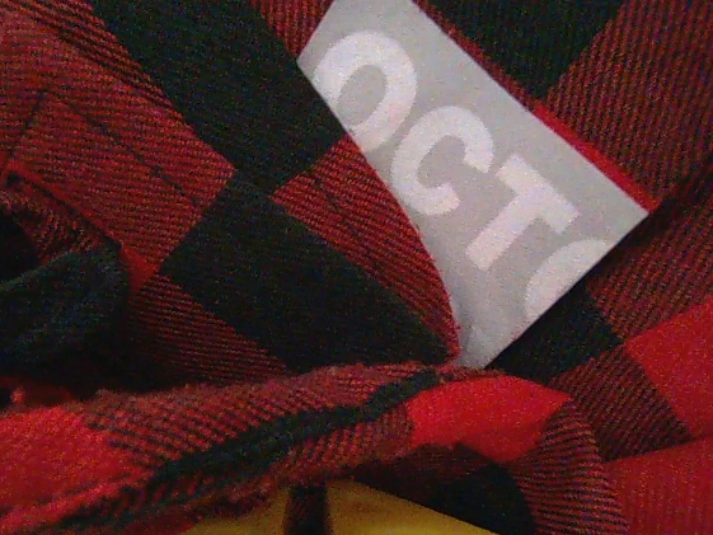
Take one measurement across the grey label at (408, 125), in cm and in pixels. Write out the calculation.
True span ≈ 6.0 cm
Opposite edges: (317, 28), (565, 292)
Span in the image = √((565 - 317)² + (292 - 28)²) = 362 px
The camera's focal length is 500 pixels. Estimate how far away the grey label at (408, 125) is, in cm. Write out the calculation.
Depth = focal length × true span / span in the image = 500 × 6.0 / 362 = 8.3 cm
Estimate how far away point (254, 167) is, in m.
0.084
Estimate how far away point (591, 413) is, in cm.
8.0
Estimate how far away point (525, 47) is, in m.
0.077
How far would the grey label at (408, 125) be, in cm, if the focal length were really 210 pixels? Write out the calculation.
Depth = focal length × true span / span in the image = 210 × 6.0 / 362 = 3.5 cm
